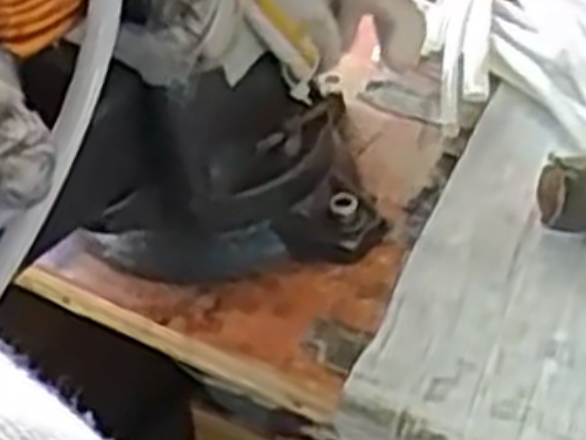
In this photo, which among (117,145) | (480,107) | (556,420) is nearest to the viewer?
(556,420)

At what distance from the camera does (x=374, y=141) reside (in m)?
0.53

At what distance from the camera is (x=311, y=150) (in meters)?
0.48

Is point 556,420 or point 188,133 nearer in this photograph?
point 556,420

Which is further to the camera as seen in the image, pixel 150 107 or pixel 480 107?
pixel 480 107

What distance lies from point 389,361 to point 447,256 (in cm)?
6.1

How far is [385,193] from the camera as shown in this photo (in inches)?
19.62

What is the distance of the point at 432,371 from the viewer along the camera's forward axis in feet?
1.36

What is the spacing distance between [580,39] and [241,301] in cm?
21.9

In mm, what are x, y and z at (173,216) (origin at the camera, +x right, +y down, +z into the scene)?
(-43, -1, 447)

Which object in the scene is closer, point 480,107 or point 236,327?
point 236,327

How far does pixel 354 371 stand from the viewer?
41.7cm

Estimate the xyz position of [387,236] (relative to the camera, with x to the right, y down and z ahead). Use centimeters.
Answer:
(3.7, 0.6, 47.5)

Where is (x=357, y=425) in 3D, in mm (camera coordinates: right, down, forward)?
(21, 67, 404)

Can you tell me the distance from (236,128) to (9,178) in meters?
0.14

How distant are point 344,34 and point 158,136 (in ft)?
0.31

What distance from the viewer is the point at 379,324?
43.8 cm

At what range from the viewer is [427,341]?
0.43 m

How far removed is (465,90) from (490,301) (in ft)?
0.41

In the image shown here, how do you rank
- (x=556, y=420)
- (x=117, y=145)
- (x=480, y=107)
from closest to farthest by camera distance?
(x=556, y=420) < (x=117, y=145) < (x=480, y=107)

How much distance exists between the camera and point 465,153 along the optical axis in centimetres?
51.2

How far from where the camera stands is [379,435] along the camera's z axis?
400 millimetres

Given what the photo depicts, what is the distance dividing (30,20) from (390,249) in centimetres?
17.2
